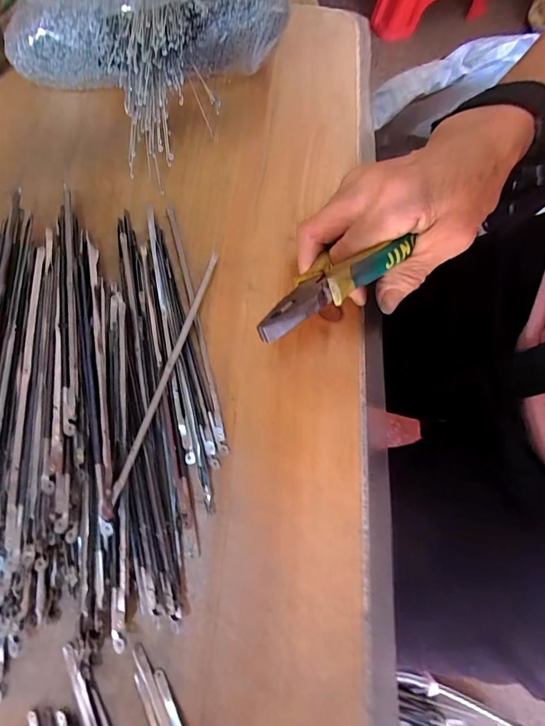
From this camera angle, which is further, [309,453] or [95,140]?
[95,140]

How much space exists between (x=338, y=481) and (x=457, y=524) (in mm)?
110

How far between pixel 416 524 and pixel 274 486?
0.402ft

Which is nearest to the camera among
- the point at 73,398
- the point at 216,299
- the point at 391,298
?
the point at 73,398

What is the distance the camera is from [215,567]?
0.772ft

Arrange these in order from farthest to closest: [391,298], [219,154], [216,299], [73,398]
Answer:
[219,154], [216,299], [391,298], [73,398]

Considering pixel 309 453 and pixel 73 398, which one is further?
pixel 309 453

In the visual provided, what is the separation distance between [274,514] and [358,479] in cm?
5.6

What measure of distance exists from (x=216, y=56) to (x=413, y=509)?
0.398 meters

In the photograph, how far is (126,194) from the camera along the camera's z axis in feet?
0.934

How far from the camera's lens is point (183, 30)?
249 mm

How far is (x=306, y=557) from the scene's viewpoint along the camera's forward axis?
0.804 feet

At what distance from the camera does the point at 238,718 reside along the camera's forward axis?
22.3 cm

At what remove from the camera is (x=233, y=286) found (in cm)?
28.0

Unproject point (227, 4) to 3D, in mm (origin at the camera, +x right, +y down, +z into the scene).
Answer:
(-36, -278, 263)

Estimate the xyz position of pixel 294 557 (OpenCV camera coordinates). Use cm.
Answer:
(0.9, 11.0, 24.4)

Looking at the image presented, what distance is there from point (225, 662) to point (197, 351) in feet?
0.566

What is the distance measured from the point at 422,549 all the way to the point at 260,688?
0.139m

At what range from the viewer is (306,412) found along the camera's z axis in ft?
0.869

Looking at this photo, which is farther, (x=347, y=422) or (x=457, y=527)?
(x=457, y=527)

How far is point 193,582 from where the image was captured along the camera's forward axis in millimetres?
232

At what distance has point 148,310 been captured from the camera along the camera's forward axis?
25.6 centimetres

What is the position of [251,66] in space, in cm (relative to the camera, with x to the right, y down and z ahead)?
(-2.0, -26.0, 30.7)
